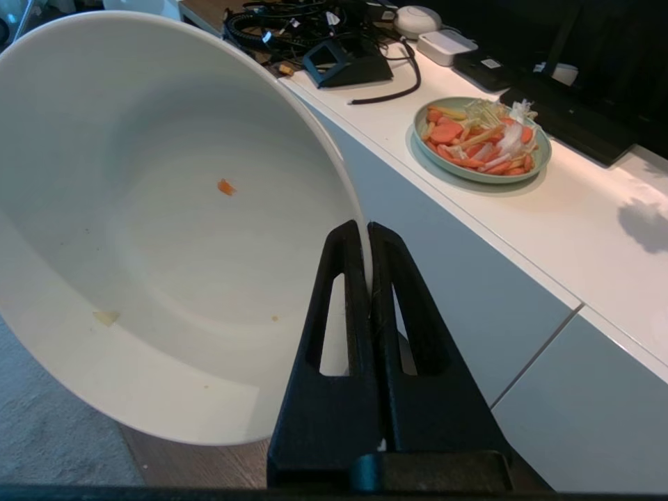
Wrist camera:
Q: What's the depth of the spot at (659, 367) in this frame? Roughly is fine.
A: 45 cm
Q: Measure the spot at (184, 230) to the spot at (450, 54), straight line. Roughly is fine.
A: 78 cm
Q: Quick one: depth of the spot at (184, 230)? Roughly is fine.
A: 18 cm
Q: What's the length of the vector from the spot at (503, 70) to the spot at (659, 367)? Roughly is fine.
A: 56 cm
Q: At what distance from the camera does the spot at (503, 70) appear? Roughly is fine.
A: 80 cm
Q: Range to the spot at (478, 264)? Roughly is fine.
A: 57 cm
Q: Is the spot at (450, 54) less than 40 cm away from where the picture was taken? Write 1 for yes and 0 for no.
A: 0
